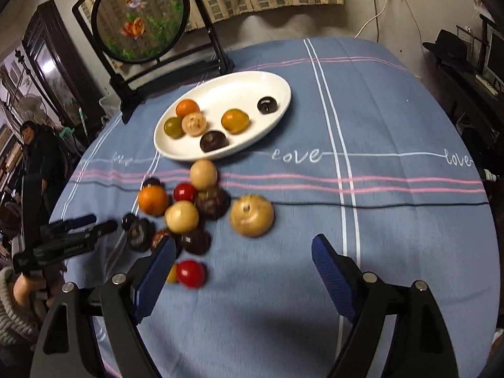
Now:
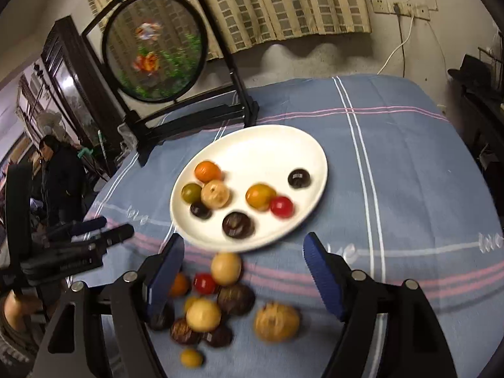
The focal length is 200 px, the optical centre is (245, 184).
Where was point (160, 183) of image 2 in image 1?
[144, 130]
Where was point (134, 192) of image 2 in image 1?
[119, 143]
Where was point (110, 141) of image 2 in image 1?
[91, 117]
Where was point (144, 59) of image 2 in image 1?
[132, 24]
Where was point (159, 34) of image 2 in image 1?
[146, 2]
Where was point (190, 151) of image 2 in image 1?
[172, 101]
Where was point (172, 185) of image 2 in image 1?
[155, 125]
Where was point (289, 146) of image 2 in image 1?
[259, 86]
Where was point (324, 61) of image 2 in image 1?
[299, 30]
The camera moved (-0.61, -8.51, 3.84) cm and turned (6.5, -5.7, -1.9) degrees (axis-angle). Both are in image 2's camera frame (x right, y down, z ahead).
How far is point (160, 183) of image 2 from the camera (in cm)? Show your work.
Same point in image 1: (144, 130)
Lens distortion: too large to triangulate
Depth by eye ≈ 41.9 cm
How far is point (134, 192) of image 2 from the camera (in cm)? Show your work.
Same point in image 1: (119, 143)
Lens distortion: too large to triangulate
Depth by eye ≈ 44.5 cm
